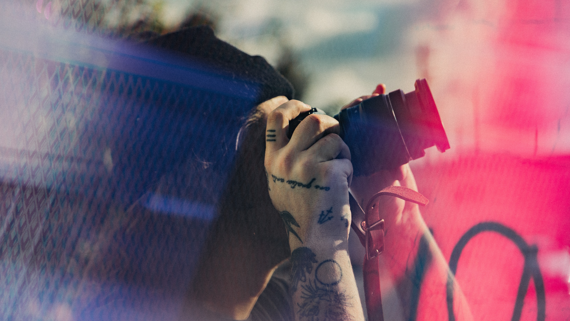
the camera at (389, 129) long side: 15 cm
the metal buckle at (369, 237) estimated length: 4 cm
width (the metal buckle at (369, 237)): 2 cm
